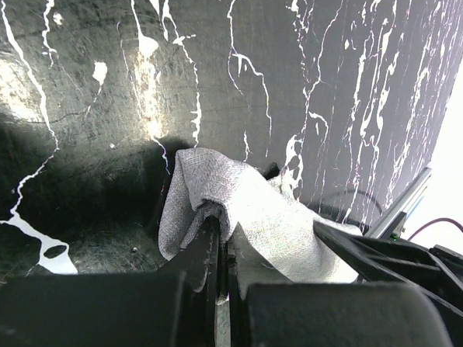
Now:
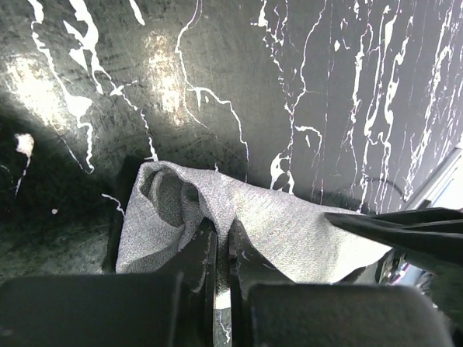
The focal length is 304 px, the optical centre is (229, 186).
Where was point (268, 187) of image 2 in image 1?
[283, 166]
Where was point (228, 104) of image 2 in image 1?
[261, 77]
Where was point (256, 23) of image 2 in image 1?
[290, 7]
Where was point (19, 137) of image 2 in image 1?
[96, 63]
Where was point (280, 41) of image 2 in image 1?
[306, 28]
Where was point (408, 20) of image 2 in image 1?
[400, 35]
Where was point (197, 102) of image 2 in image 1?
[238, 69]
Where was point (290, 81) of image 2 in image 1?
[309, 68]
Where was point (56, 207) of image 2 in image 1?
[114, 142]
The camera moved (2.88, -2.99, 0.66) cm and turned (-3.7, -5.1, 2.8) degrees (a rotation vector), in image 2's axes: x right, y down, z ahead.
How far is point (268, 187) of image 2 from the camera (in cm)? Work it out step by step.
Same point in image 1: (283, 166)
Lens distortion: small
With the camera's turn undone = (283, 166) rotated by (3.7, 5.1, -2.8) degrees = (310, 142)
Disparity in y = 142 - 187 = -45 px
Pixels from centre = 142 - 186 = -44 px
Depth = (focal length · move down - pixels from centre · move ahead) / disparity = (304 · (-2.99) - (-44) · 0.66) / (-45) = (-908.96 - (-29.04)) / (-45) = -879.92 / (-45) = 19.6 cm
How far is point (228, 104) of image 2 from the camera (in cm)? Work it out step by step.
Same point in image 1: (261, 77)
Lens distortion: small
With the camera's turn undone = (261, 77) rotated by (3.7, 5.1, -2.8) degrees = (284, 51)
Disparity in x = 284 - 228 = 56 px
Pixels from centre = 284 - 229 = 55 px
Depth = (focal length · move right - pixels from centre · move ahead) / disparity = (304 · 2.88 - 55 · 0.66) / 56 = (875.52 - 36.3) / 56 = 839.22 / 56 = 15.0 cm
